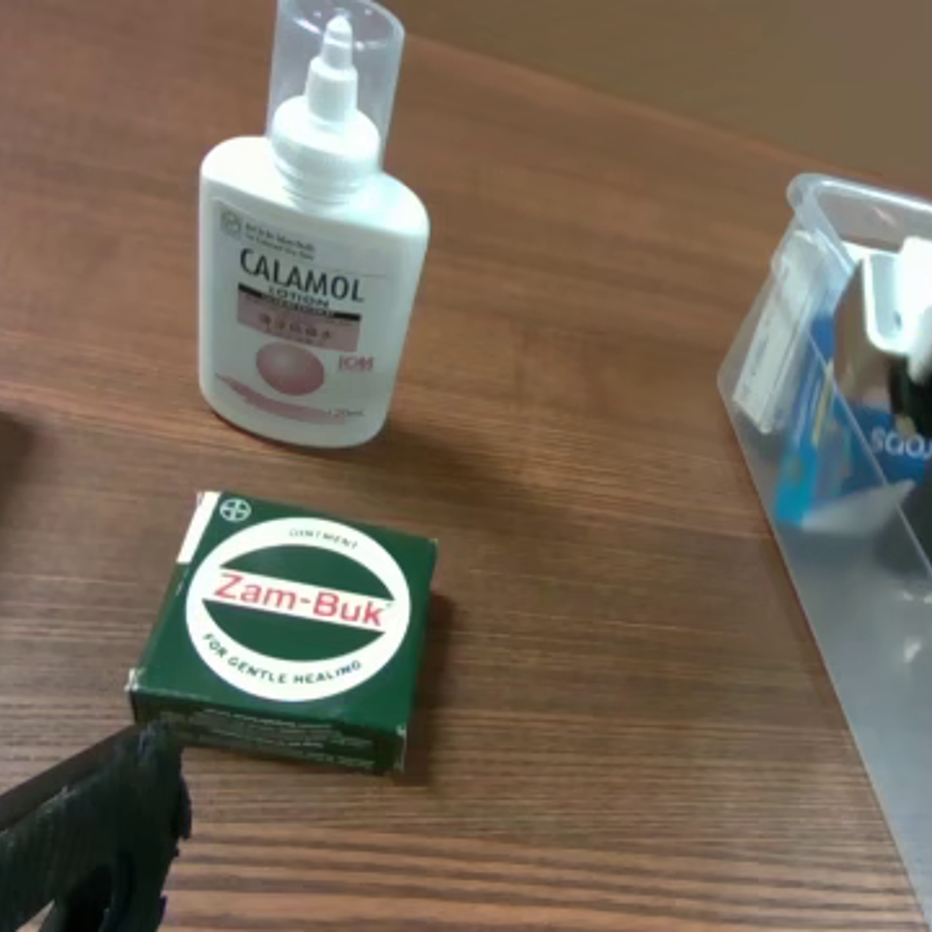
Prompt: Forward distance along the tool axis, fingertips to the dark green ointment box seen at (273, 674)?
Response: 90 mm.

Prompt: In which direction and by how much should the end effector translate sideways to align with the dark green ointment box?
Response: Left: 78 mm.

